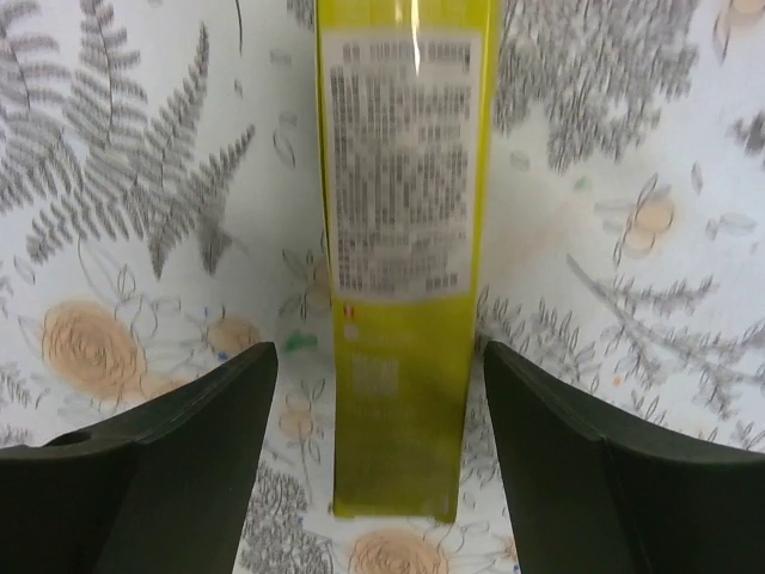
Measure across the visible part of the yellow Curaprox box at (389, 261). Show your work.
True size ≈ 3.3 cm
Opposite edges: (330, 261), (478, 261)
Size in pixels = 478 - 330 = 148 px
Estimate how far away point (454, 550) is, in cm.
18.7
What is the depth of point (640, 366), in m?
0.15
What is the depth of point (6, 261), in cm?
16.2
